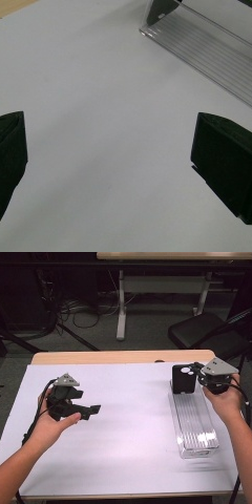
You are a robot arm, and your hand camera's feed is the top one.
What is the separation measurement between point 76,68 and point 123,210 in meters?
0.196

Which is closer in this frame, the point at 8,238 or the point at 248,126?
the point at 8,238

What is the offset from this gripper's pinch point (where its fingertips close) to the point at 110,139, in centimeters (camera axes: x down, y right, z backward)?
(1.3, -1.4, -15.9)

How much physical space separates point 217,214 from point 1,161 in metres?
0.245

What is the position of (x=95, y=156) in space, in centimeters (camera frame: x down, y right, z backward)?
(3.5, -3.4, -25.5)

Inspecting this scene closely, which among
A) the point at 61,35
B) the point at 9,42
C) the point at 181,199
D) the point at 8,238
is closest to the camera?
the point at 8,238

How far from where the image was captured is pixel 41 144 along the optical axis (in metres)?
0.247

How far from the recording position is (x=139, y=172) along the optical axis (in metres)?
0.258

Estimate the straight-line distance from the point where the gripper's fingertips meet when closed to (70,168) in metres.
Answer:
0.148

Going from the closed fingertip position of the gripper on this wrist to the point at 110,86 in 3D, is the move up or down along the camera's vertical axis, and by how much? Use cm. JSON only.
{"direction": "up", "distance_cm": 5.5}

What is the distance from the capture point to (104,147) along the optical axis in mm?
263

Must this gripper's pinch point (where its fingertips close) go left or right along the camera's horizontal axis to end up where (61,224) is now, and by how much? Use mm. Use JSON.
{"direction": "left", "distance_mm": 57}

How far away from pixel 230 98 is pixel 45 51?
0.898 ft

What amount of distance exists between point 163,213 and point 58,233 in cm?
10.8

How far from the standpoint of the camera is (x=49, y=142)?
0.823 ft

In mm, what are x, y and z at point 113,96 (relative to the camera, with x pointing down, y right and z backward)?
(-38, -17, -302)

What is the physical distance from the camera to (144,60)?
1.142 ft

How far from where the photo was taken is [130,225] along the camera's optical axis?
22.8 cm

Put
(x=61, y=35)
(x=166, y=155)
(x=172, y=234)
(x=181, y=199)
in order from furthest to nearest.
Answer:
(x=61, y=35), (x=166, y=155), (x=181, y=199), (x=172, y=234)

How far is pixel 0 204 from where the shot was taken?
0.233ft

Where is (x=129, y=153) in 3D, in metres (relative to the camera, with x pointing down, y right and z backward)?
(0.032, 0.003, -0.267)

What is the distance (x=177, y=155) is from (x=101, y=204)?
108mm

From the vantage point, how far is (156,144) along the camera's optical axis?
11.07 inches

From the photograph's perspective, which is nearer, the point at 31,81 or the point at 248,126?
the point at 31,81

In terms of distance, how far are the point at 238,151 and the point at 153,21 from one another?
1.185 ft

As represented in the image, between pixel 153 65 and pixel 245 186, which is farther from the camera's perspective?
pixel 153 65

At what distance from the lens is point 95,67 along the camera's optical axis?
321 mm
